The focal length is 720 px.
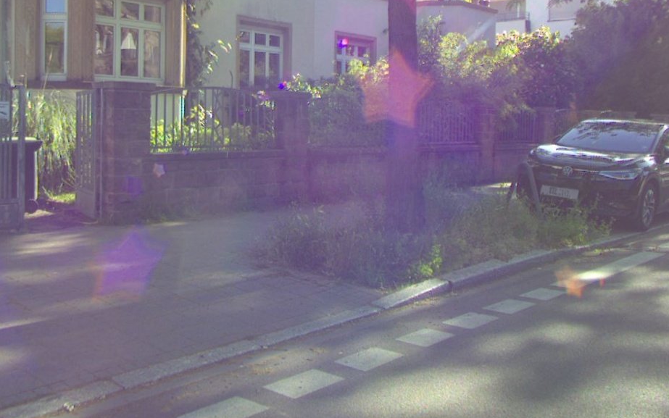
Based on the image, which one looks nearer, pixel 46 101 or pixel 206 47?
pixel 46 101

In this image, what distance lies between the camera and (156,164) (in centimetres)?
940

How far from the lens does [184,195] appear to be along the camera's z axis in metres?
9.80

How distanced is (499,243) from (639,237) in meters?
3.43

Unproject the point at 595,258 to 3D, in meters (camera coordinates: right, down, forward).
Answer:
(2.94, 0.51, 9.08)

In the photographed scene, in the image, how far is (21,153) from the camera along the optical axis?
26.2ft

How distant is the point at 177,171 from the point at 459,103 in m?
8.58

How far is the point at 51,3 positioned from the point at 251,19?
5.01 metres

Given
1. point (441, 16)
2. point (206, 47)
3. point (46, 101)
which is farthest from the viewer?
point (441, 16)

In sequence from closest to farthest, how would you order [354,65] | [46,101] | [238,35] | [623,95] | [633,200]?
[633,200], [46,101], [238,35], [354,65], [623,95]

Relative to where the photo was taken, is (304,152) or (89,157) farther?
(304,152)

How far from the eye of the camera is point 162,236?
8086 mm

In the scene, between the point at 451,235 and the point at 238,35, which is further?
the point at 238,35

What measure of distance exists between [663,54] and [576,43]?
3.07 meters

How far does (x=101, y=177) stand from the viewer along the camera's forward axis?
9.03m

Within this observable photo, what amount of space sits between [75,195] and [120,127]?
1826 mm

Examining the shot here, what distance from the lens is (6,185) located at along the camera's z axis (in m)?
7.90

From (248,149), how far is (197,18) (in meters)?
6.72

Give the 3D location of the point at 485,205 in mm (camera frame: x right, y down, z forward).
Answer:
(1822, -66, 9466)

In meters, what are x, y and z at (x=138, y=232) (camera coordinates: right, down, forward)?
(-2.28, 0.29, 8.23)

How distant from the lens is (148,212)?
9327mm

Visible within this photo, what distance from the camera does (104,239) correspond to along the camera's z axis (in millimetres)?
7740

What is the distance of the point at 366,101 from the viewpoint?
1315 cm
